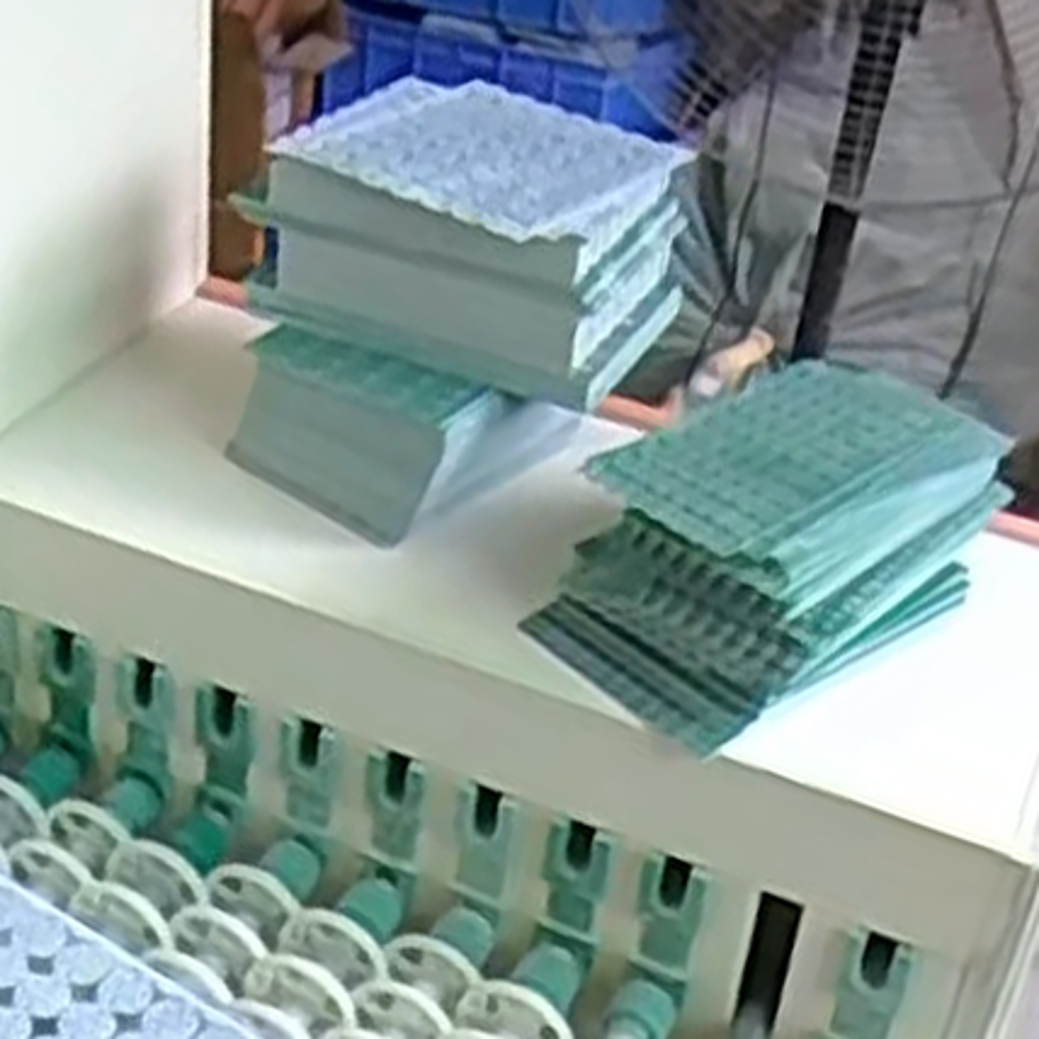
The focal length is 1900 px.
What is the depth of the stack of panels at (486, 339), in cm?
71.4
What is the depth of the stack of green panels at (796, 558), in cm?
66.5
